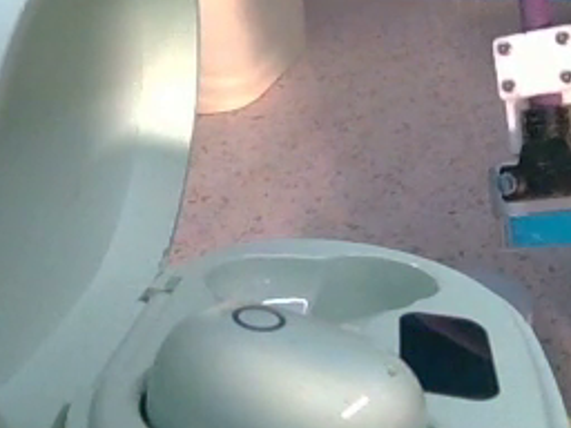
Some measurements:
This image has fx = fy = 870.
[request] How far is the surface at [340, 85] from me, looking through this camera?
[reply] 50.9 centimeters
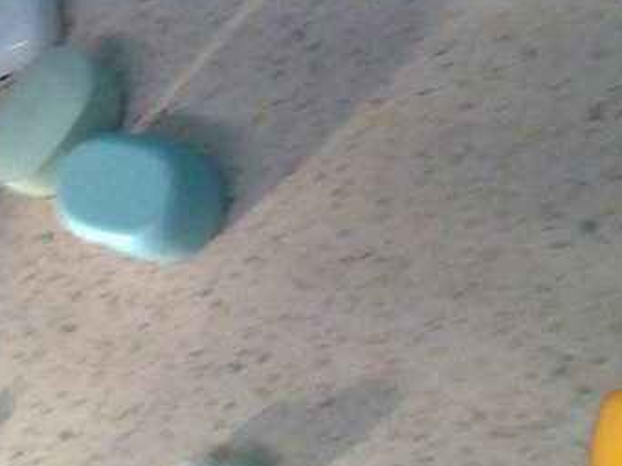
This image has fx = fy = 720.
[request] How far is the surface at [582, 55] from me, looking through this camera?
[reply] 20.9 centimeters
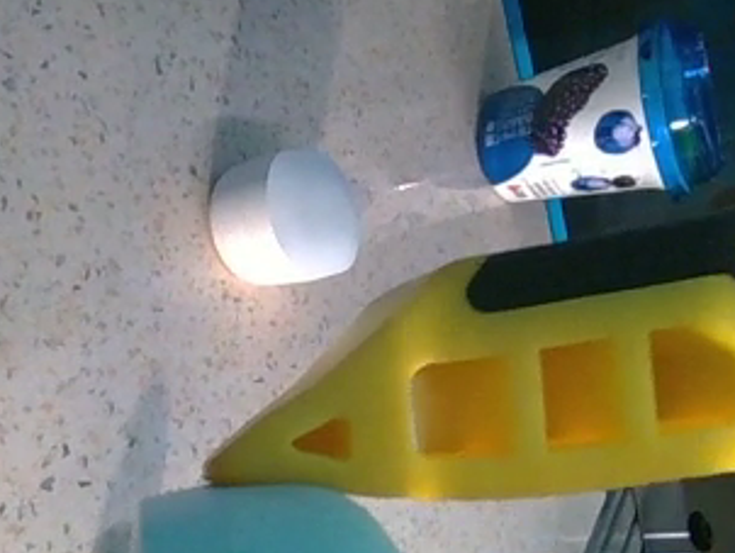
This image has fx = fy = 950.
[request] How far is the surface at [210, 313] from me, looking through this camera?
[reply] 28.2 centimeters
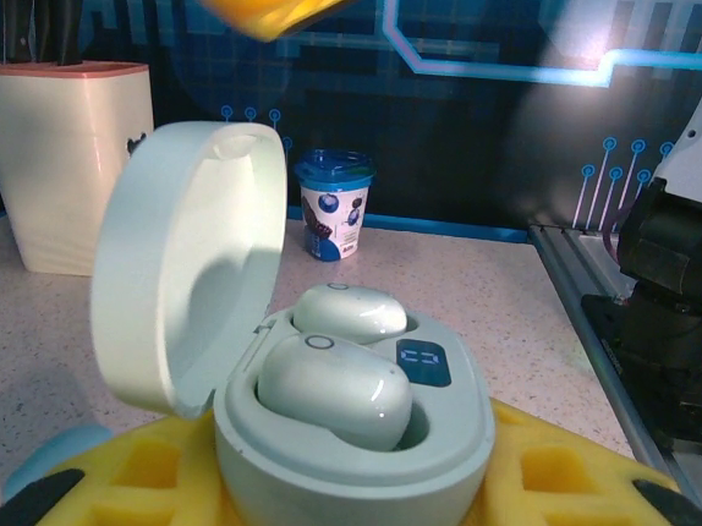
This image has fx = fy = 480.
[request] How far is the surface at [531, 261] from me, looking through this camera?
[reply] 58.1 centimeters
